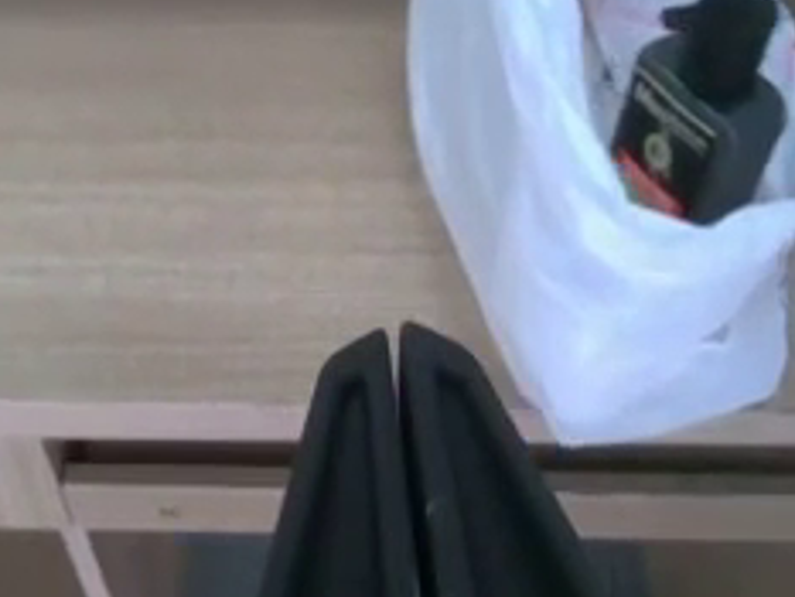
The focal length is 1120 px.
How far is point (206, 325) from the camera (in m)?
0.523
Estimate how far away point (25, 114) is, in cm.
59.8
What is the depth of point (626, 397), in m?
0.450
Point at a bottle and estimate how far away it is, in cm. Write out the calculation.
Location: (704, 107)
Endpoints: (632, 76), (782, 122)
Apparent size = sqrt((782 - 632)^2 + (122 - 76)^2) = 157 px
True size ≈ 6.5 cm
Distance = focal length * true size / apparent size = 1120 * 6.5 / 157 = 46.4 cm
